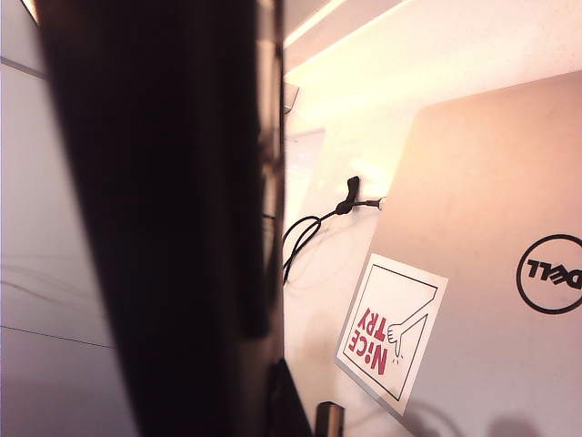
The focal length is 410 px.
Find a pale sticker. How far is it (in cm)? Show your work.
Location: (391, 329)
Endpoints: (366, 390), (409, 265)
Size in pixels = √((409 − 366)² + (390 − 265)²) = 132 px
Actual size ≈ 9.6 cm
Depth = focal length × actual size ÷ size in pixels = 410 × 9.6 ÷ 132 = 29.8 cm
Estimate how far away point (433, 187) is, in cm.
30.6
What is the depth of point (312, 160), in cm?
58.8
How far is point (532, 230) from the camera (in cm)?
22.2
